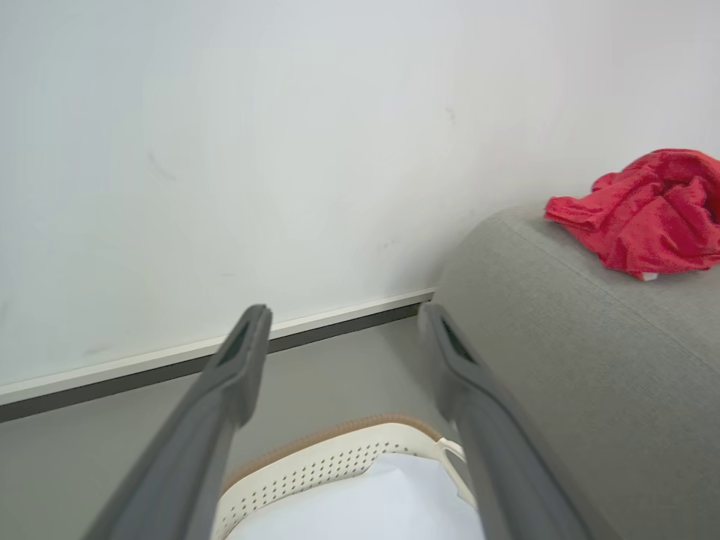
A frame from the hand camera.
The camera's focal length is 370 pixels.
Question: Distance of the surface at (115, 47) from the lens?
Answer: Close to 338 mm.

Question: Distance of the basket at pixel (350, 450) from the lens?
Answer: Close to 437 mm.

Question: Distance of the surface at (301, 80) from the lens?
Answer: Close to 446 mm.

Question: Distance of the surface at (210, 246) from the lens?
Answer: Close to 506 mm.

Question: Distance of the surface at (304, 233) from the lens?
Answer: Close to 576 mm.

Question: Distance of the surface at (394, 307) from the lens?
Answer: Close to 783 mm.

